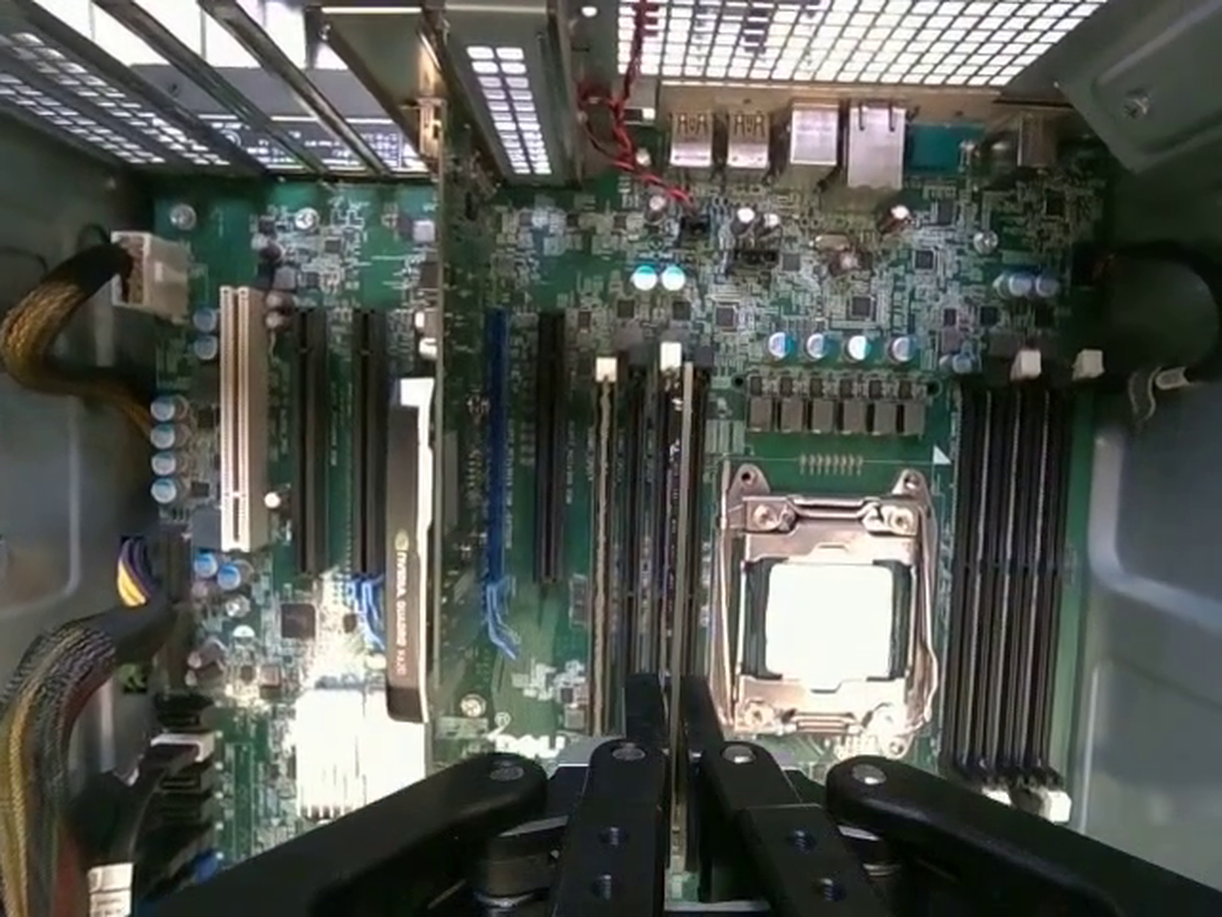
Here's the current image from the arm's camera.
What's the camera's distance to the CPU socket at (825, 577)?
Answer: Looks like 25 cm.
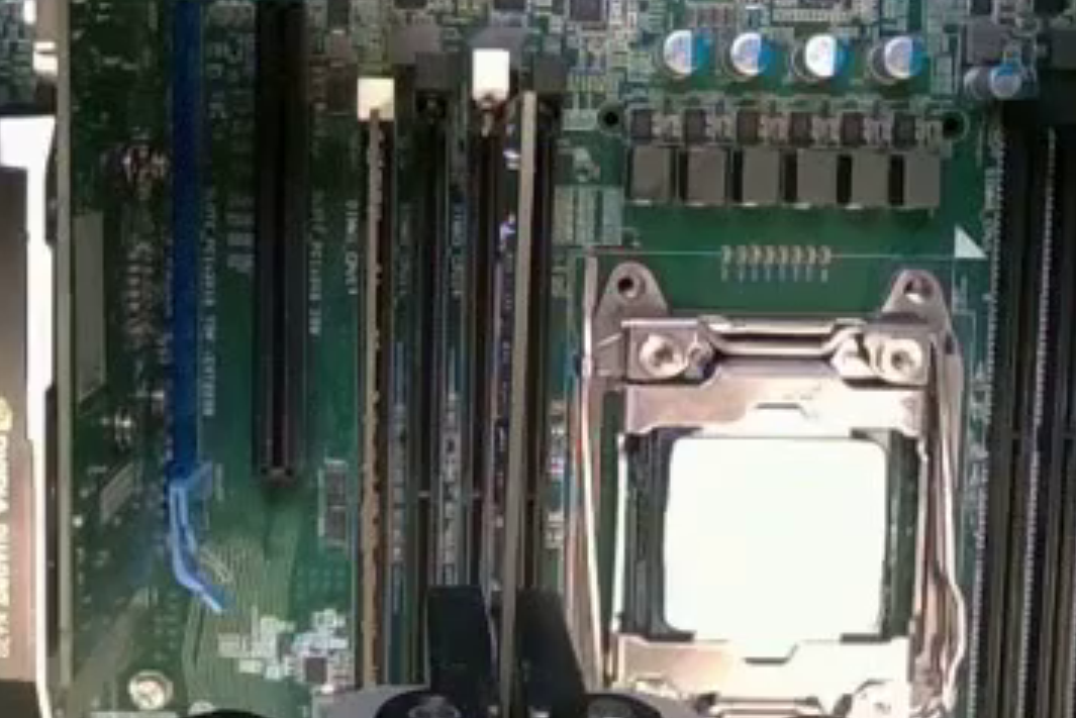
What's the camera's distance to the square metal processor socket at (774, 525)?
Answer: Looks like 23 cm.
